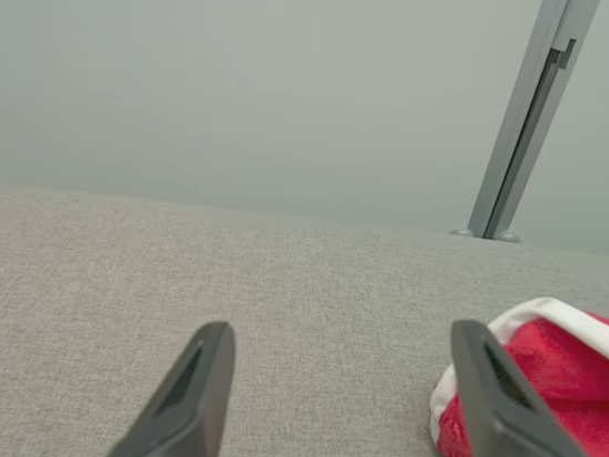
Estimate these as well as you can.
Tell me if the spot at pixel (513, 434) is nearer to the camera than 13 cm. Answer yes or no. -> Yes.
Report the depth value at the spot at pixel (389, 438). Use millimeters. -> 243 mm.
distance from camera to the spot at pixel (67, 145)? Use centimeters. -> 70.9 cm.
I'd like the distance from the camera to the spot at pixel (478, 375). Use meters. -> 0.085 m.
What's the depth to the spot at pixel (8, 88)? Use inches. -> 26.6 in.
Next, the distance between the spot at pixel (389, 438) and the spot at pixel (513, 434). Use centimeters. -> 18.4 cm.
